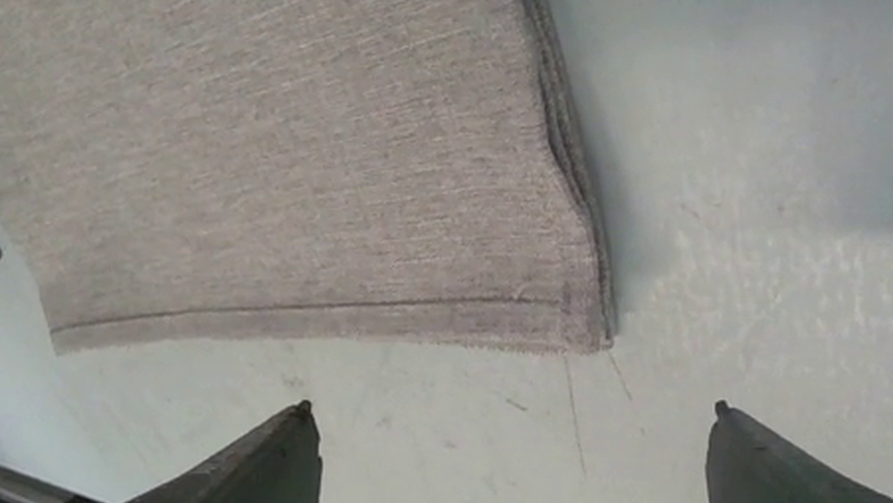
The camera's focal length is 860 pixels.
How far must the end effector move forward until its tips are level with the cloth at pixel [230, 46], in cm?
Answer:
11.8
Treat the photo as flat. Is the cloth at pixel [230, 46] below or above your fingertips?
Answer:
above
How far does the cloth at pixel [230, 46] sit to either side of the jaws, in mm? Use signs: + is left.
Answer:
75
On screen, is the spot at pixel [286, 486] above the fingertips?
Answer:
no
